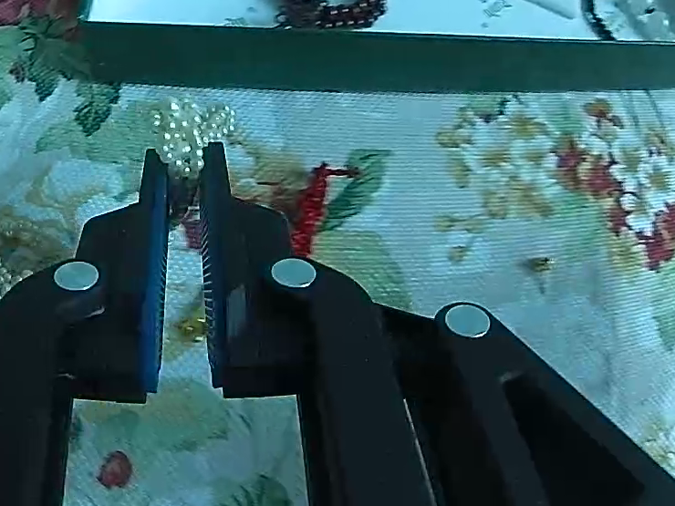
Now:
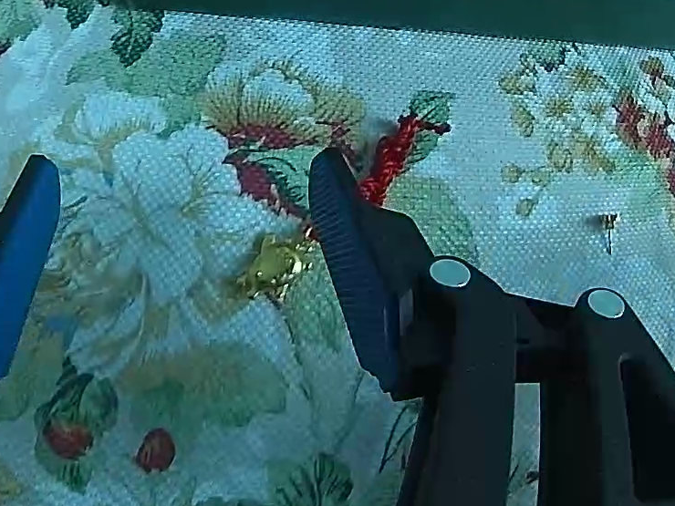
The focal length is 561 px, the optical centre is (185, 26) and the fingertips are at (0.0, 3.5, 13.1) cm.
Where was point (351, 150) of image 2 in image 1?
[288, 207]
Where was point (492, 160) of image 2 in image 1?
[425, 212]
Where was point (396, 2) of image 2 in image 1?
[336, 67]
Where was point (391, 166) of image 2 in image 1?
[313, 216]
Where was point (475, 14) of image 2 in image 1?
[414, 73]
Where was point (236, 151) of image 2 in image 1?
[184, 211]
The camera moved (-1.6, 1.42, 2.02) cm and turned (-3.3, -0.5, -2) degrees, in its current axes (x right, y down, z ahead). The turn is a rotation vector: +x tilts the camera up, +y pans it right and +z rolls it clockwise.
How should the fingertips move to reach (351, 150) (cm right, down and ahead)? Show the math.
Same point in image 1: (288, 207)
Lens distortion: small
With the camera's turn undone = (288, 207) rotated by (3.3, 0.5, 2) degrees = (286, 176)
Shift in x = 286 - 351 = -65 px
Pixels from centre = 286 - 185 = 101 px
Depth = (focal length * move right - pixels from centre * move ahead) / shift = (561 * (-1.6) - 101 * 2.02) / (-65) = (-897.6 - 204.02) / (-65) = -1101.62 / (-65) = 16.9 cm
Right of the camera ≈ 5.3 cm
Down from the camera ≈ 3.9 cm
From the fingertips = (right, down, depth) - fingertips = (5.3, 3.9, 16.9) - (0.0, 3.5, 13.1) = (5.3, 0.4, 3.8) cm
Is that point where the fingertips would close? no
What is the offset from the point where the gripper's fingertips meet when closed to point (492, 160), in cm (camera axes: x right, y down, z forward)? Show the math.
Same point in image 1: (425, 212)
Lens distortion: too large to triangulate
Estimated depth ≈ 15.7 cm
Right of the camera ≈ 9.8 cm
Down from the camera ≈ 4.3 cm
From the fingertips = (right, down, depth) - fingertips = (9.8, 4.3, 15.7) - (0.0, 3.5, 13.1) = (9.8, 0.8, 2.6) cm
Is that point where the fingertips would close? no
